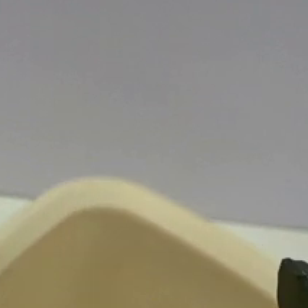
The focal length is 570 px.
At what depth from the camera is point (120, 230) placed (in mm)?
318

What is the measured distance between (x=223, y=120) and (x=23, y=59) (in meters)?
0.20

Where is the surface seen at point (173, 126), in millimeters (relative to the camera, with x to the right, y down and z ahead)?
(19, -26, 559)

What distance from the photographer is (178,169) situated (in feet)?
1.98

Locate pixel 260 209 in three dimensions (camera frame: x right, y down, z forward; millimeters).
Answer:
(124, 65, 662)

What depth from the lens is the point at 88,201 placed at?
0.30 meters

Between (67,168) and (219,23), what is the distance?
0.22m

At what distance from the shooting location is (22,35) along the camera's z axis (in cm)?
47.2

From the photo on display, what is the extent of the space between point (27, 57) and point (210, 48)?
15.5cm

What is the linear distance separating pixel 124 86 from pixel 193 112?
73 millimetres

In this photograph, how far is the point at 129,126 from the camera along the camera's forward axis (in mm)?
554

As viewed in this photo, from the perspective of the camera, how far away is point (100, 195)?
30.2 centimetres

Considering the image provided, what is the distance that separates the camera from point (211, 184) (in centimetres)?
62.3

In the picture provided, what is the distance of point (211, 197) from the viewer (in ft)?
2.10

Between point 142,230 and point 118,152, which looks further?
point 118,152

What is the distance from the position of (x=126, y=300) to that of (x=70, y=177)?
0.25 meters

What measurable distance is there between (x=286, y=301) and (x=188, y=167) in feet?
1.52

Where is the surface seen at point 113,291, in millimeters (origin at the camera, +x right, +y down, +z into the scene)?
(-27, 90, 365)

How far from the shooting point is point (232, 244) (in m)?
0.30
